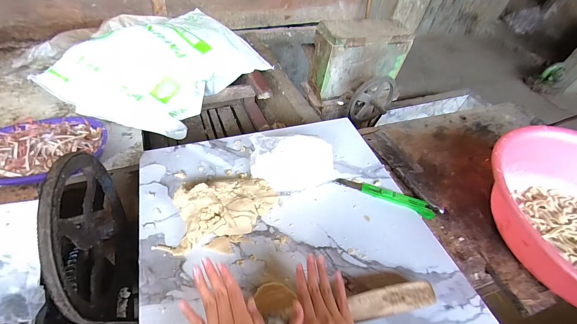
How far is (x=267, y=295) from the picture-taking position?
0.39 metres

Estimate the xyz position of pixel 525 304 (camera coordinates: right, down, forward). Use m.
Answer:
(0.388, 0.233, 0.431)

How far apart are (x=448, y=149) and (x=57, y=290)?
0.78 meters

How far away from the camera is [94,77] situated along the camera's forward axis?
31.94 inches

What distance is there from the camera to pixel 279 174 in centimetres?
52.4

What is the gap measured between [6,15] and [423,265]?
1652 mm

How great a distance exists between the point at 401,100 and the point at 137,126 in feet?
5.74

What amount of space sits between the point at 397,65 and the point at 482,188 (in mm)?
630

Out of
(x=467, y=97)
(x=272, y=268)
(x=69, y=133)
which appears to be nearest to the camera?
(x=272, y=268)

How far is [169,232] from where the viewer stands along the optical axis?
1.454 ft

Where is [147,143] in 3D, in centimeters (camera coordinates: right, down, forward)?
(-53.5, -7.1, 100.4)

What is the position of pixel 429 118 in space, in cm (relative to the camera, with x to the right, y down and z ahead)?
(39.8, -12.2, 74.2)

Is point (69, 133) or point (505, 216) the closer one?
point (505, 216)

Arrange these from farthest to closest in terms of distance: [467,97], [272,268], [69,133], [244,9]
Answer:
1. [467,97]
2. [244,9]
3. [69,133]
4. [272,268]

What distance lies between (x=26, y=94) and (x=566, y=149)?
155.2cm

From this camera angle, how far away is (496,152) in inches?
19.54

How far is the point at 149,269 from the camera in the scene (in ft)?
1.32

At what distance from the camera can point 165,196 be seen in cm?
48.6

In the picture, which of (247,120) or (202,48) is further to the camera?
(247,120)

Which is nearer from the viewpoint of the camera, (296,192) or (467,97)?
(296,192)

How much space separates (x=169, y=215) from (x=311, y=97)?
0.73 m

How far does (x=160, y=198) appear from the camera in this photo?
0.48 meters

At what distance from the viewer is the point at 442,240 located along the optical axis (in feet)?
1.62
